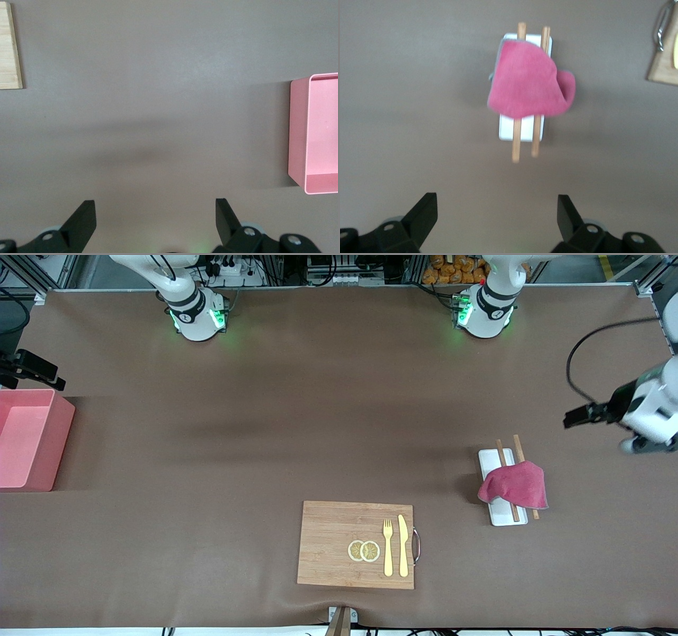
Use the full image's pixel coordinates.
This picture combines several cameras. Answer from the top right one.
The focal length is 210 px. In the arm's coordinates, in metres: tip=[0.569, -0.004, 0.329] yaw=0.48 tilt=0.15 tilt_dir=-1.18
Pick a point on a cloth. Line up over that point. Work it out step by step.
Cloth: at (528, 81)
Where the gripper would land: (508, 121)
Offset right in the picture ~ 0.039 m
Offset up in the picture ~ 0.094 m
Picture right, in the arm's axes = (cos(yaw), sin(yaw)) = (cos(0.48), sin(0.48)) = (0.887, 0.462)
Picture up, in the arm's axes = (-sin(yaw), cos(yaw)) = (-0.462, 0.887)
Move = offset right * picture right + offset up * picture up = 0.039 * (0.887, 0.462) + 0.094 * (-0.462, 0.887) = (-0.009, 0.101) m
New position = tip + move = (0.569, -0.004) + (-0.009, 0.101) = (0.560, 0.097) m
Distance to move = sqrt((-0.009)**2 + 0.101**2) = 0.101 m
Lined up to begin with (within 0.02 m)? 0.101 >= 0.02, so no
